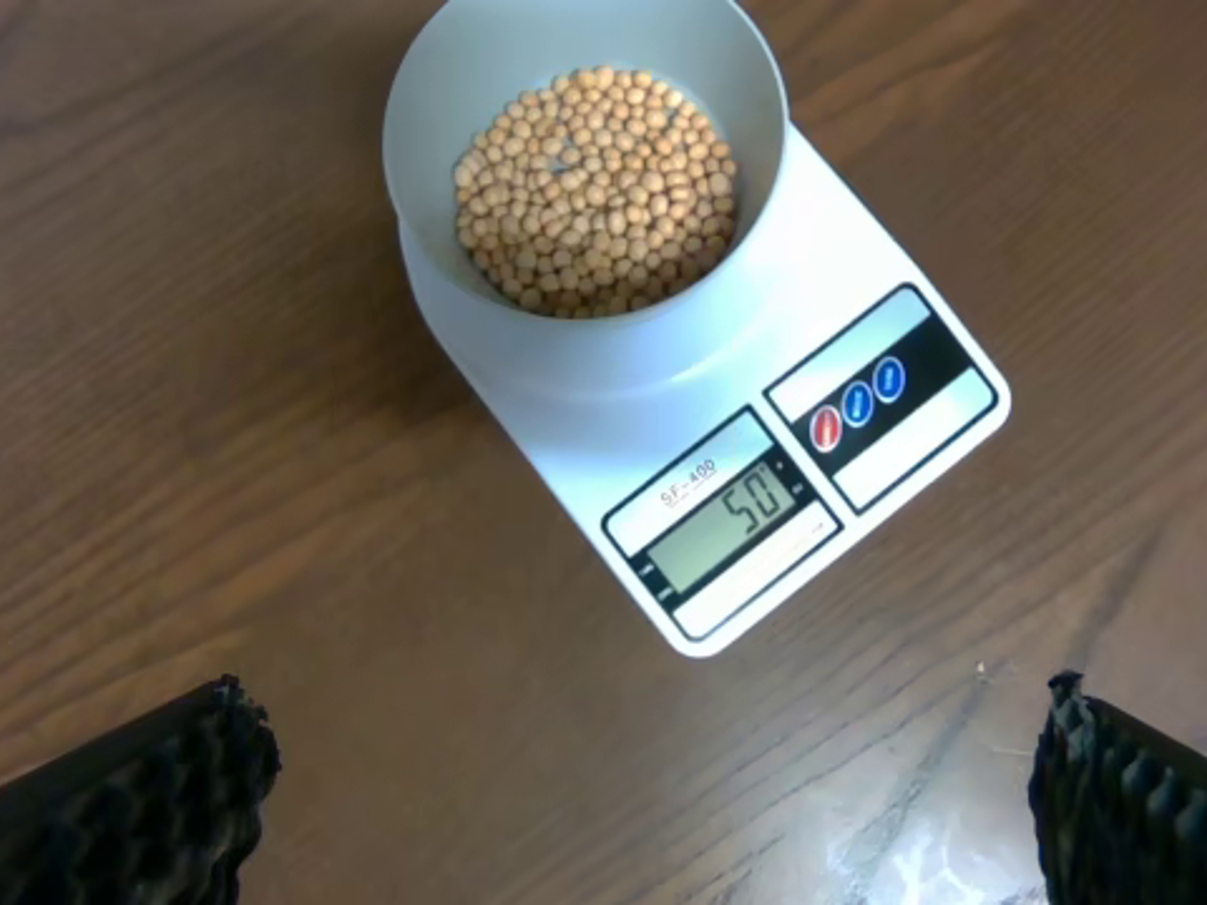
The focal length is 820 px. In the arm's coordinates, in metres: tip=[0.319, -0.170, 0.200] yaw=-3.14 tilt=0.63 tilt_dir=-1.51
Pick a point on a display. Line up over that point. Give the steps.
Display: at (755, 501)
Where the gripper would land: (675, 647)
Offset right in the image ≈ 0.027 m
Offset up in the image ≈ 0.050 m
Image right, in the arm's axes = (cos(yaw), sin(yaw)) = (cos(-3.14), sin(-3.14)) = (-1.000, -0.002)
Image up, in the arm's axes = (-sin(yaw), cos(yaw)) = (0.002, -1.000)
Move = offset right · image right + offset up · image up = 0.027 · (-1.000, -0.002) + 0.050 · (0.002, -1.000) = (-0.027, -0.050) m
Target = tip + move = (0.319, -0.170) + (-0.027, -0.050) = (0.292, -0.220) m
Length of the move = √((-0.027)² + (-0.050)²) = 0.057 m
Lined up to begin with (within 0.02 m)? 0.057 ≥ 0.02, so no
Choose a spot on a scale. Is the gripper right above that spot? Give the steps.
Scale: at (733, 418)
Where the gripper would land: (675, 647)
Offset right in the image ≈ 0.019 m
Offset up in the image ≈ 0.079 m
Image right, in the arm's axes = (cos(yaw), sin(yaw)) = (cos(-3.14), sin(-3.14)) = (-1.000, -0.002)
Image up, in the arm's axes = (-sin(yaw), cos(yaw)) = (0.002, -1.000)
Move = offset right · image right + offset up · image up = 0.019 · (-1.000, -0.002) + 0.079 · (0.002, -1.000) = (-0.019, -0.079) m
Target = tip + move = (0.319, -0.170) + (-0.019, -0.079) = (0.300, -0.249) m
Length of the move = √((-0.019)² + (-0.079)²) = 0.081 m
Lined up (within 0.02 m)? 0.081 ≥ 0.02, so no
